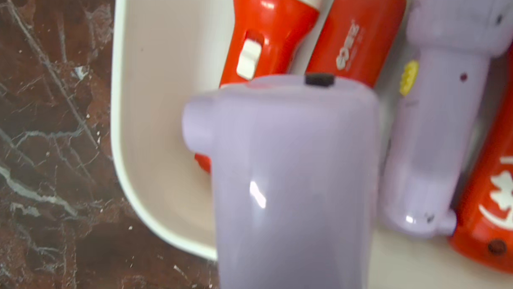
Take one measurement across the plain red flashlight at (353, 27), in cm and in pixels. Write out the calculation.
Real size ~ 3.4 cm
Edges: (327, 17), (392, 44)
Size in the image = sqrt((392 - 327)**2 + (44 - 17)**2) = 70 px
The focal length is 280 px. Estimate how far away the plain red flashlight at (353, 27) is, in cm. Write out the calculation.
Depth = focal length * real size / size in the image = 280 * 3.4 / 70 = 13.6 cm
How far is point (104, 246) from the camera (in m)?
0.25
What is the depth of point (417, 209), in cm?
13.9
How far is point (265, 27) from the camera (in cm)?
14.2
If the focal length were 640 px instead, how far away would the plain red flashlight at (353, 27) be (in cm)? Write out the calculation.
Depth = focal length * real size / size in the image = 640 * 3.4 / 70 = 31.1 cm
